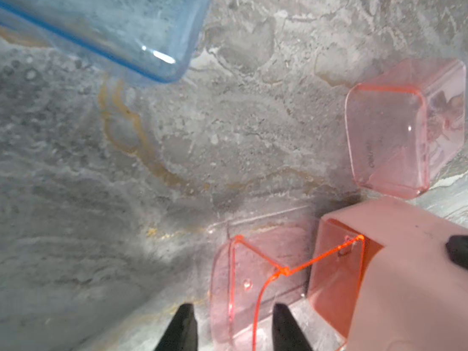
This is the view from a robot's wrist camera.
Prompt: to point at the pink pencil sharpener near column 441, row 316 how must the gripper move in left right and up down
Answer in mm.
Response: Right by 66mm, up by 6mm.

Prompt: What is the projected distance from the fingertips to the pink tray near column 243, row 294 along the approach direction? Answer in mm.
Response: 27mm.

Prompt: Determine the left-right offset of the pink tray near column 243, row 294 from the fingertips. Answer in mm.
Response: Right by 4mm.

Prompt: What's the z-distance of the pink pencil sharpener near column 441, row 316 from the camera? Answer in mm.
Response: 91mm.

